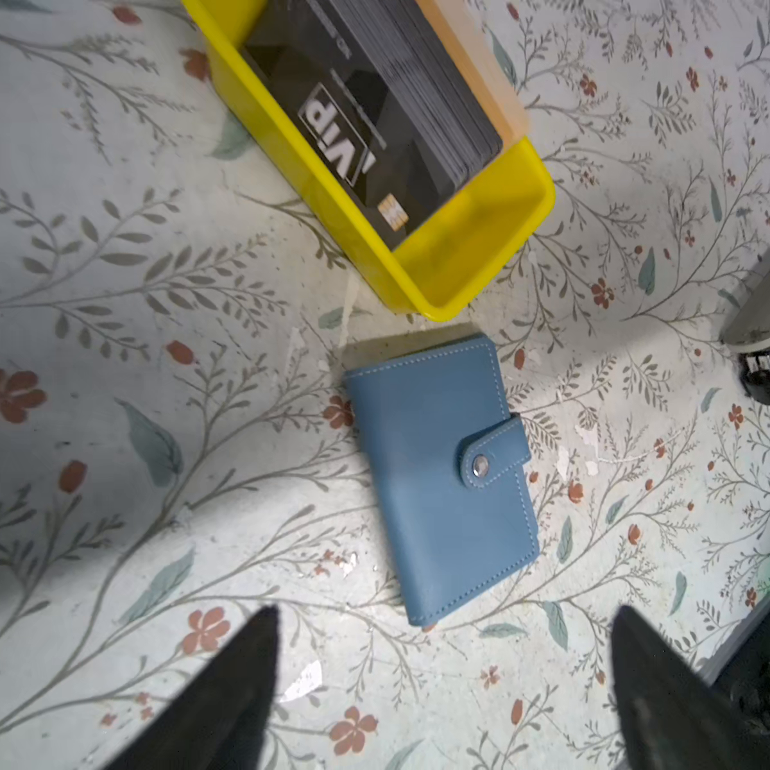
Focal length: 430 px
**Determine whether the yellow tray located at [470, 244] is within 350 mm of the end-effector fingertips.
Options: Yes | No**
Yes

